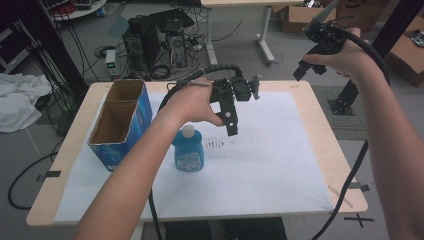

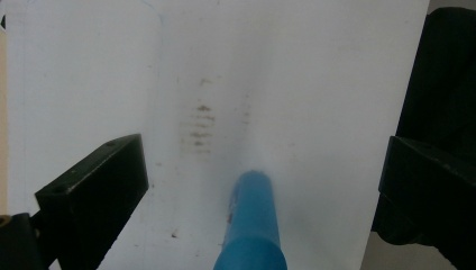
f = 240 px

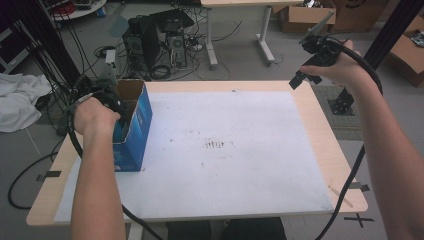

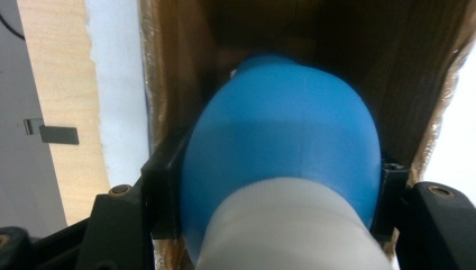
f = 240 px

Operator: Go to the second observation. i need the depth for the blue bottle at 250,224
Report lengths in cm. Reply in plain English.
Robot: Looks like 18.2cm.
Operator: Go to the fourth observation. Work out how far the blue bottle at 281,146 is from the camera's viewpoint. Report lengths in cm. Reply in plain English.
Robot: Roughly 6.6cm from the viewpoint.
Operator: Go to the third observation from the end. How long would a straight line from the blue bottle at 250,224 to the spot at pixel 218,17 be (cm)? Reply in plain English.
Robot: That's roughly 23.5cm.
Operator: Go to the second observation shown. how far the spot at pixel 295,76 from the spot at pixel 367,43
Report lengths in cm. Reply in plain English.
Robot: I'd say 9.1cm.
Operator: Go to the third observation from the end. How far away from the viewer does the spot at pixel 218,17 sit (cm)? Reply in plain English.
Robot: I'd estimate 28.9cm.
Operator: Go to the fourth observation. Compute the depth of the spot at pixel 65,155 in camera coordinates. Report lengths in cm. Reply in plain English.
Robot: The spot at pixel 65,155 sits about 30.0cm away.
